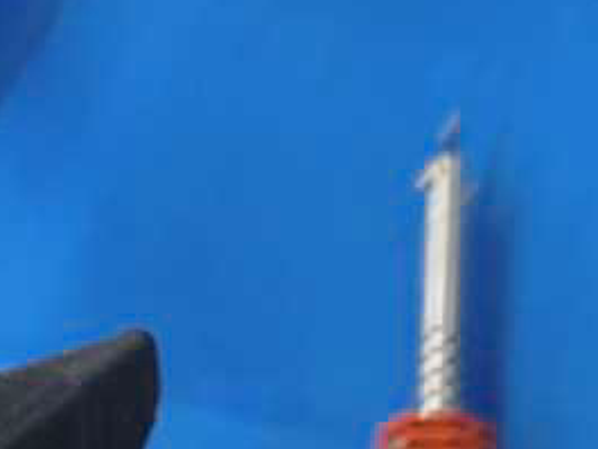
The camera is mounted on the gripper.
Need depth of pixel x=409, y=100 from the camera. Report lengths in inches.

15.2

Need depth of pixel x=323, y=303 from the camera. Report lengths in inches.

13.9

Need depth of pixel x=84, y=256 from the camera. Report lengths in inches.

14.8

